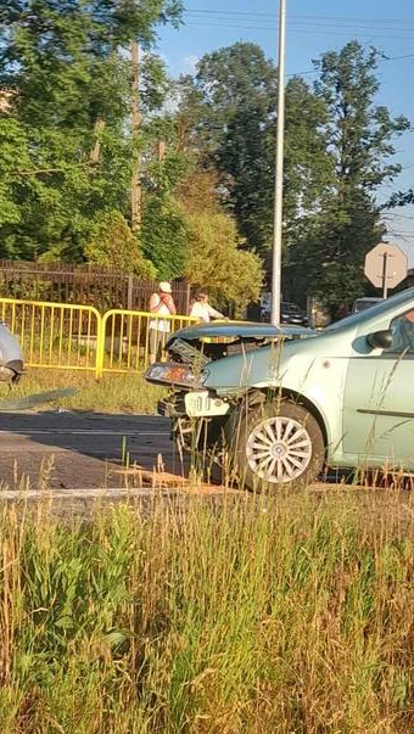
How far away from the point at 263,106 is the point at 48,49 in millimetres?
50667

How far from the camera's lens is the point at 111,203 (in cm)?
2843

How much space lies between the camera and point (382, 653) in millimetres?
3402

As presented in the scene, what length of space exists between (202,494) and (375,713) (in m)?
1.58

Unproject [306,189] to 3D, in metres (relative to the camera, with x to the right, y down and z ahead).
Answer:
(6.26, -11.08, 69.89)

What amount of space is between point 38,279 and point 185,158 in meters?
8.95

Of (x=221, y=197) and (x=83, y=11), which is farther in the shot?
(x=221, y=197)

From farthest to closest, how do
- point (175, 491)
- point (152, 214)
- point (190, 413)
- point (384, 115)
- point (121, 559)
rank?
1. point (384, 115)
2. point (152, 214)
3. point (190, 413)
4. point (175, 491)
5. point (121, 559)

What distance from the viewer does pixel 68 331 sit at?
19.5 meters

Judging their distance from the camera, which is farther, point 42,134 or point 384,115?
point 384,115

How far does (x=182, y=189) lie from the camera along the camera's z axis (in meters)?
57.2

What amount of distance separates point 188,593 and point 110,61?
24957 millimetres

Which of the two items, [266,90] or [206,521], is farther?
[266,90]

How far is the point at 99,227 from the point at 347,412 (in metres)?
23.5

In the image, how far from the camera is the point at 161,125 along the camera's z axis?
29.5 metres

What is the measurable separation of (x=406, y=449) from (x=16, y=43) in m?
21.6

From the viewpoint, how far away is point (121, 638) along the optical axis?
10.5ft

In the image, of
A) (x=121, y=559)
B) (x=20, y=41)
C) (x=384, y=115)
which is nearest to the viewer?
(x=121, y=559)

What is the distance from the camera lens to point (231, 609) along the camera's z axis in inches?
130

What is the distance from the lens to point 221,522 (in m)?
4.05

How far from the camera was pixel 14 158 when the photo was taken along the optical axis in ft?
83.2

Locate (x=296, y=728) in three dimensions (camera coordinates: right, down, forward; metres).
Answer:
(0.25, 1.02, 2.97)

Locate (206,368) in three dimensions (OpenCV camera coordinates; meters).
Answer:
(0.00, 0.01, 7.33)
